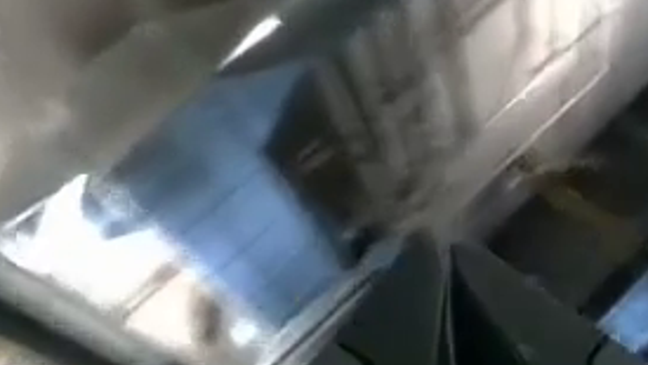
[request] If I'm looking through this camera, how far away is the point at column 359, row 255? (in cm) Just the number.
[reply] 418.3
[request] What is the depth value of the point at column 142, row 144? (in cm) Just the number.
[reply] 238.7
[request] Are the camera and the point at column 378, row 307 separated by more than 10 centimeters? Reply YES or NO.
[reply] NO
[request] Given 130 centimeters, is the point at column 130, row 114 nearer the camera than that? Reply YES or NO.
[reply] NO
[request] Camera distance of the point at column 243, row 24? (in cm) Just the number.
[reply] 236.5
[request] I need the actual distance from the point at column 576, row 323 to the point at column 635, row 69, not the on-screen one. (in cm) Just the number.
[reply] 472.7
